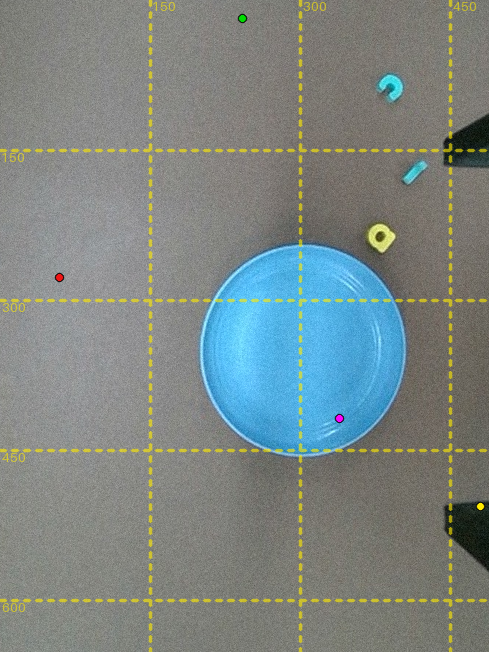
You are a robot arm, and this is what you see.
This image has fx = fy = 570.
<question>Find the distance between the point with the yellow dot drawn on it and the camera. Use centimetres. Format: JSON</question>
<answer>{"estimate_cm": 15.0}</answer>
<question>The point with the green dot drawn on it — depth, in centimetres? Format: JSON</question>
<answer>{"estimate_cm": 53.8}</answer>
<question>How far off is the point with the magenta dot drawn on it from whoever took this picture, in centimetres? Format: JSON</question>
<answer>{"estimate_cm": 55.6}</answer>
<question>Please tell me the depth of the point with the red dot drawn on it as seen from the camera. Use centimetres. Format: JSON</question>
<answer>{"estimate_cm": 52.1}</answer>
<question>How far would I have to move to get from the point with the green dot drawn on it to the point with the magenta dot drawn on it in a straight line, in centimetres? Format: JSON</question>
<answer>{"estimate_cm": 40.1}</answer>
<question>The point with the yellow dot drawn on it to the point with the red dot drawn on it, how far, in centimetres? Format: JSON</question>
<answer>{"estimate_cm": 44.8}</answer>
